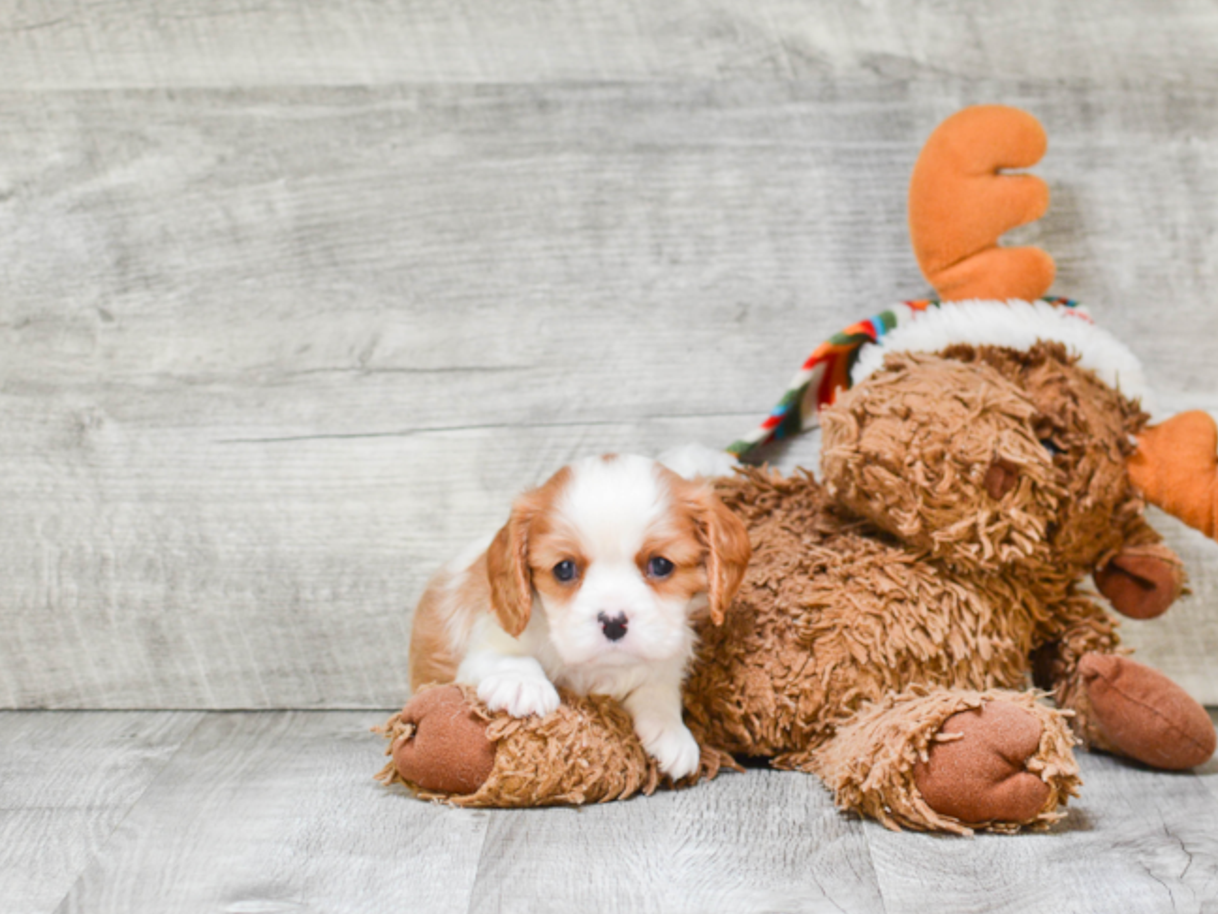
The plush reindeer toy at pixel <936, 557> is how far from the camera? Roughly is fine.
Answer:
114 centimetres
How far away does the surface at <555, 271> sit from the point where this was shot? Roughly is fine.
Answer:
124 centimetres
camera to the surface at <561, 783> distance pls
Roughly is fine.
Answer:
109 centimetres
